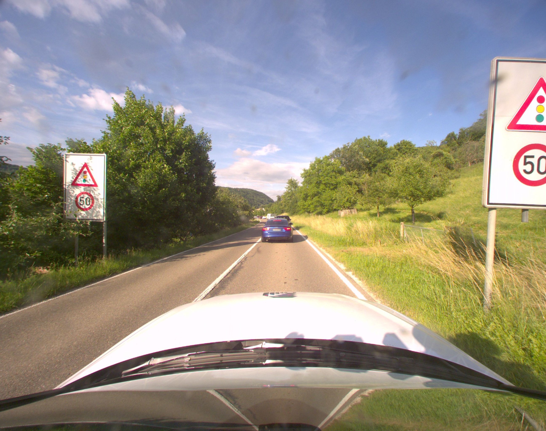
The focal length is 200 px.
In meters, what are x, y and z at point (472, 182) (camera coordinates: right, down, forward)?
(3.07, -0.50, 3.20)

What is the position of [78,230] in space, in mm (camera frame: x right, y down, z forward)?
(-8867, 697, 9117)

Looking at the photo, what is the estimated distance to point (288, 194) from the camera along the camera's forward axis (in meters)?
72.6

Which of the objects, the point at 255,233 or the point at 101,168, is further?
the point at 255,233

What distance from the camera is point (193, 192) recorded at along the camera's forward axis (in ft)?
45.5

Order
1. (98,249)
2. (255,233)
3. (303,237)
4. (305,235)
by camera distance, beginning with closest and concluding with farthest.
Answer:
(98,249), (303,237), (305,235), (255,233)

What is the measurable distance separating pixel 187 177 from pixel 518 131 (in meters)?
13.3

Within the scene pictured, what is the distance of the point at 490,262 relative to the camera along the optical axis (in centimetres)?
533

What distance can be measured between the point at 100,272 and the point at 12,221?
2103 mm

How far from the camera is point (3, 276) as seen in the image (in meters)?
4.77

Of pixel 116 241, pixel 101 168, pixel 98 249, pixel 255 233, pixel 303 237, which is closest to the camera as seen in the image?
pixel 101 168

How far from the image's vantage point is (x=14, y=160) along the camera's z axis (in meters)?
6.80

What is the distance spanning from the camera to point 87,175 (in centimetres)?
615

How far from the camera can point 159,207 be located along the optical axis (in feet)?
33.8

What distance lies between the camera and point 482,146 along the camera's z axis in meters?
2.93

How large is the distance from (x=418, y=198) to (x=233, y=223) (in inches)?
841

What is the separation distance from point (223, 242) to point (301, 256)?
20.2 ft

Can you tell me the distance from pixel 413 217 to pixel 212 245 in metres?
18.8

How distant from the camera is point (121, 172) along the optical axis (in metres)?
9.34

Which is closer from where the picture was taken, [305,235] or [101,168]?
[101,168]

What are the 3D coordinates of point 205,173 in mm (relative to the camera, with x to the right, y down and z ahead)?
(-4659, -2678, 13418)

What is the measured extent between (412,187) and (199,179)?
13828 millimetres

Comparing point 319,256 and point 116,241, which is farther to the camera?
point 116,241
